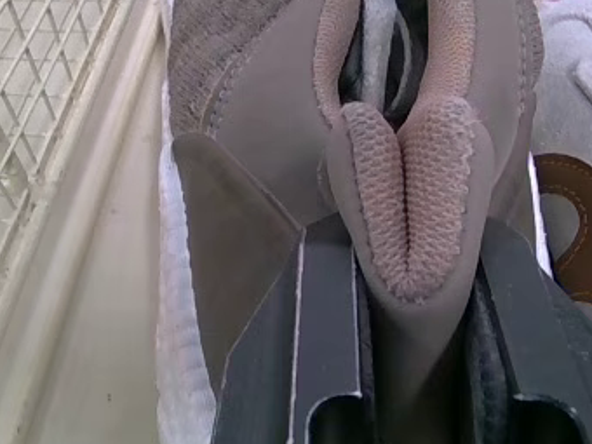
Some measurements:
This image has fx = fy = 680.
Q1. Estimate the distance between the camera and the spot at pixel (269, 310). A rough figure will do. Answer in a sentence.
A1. I'd estimate 69 mm.

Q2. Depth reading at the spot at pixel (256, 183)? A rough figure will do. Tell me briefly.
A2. Depth: 96 mm.

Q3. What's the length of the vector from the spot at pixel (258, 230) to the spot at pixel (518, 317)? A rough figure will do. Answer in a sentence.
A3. It's about 40 mm.

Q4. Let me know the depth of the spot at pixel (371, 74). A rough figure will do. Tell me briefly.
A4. Approximately 103 mm.

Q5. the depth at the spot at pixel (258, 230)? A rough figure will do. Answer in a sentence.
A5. It's about 95 mm away.

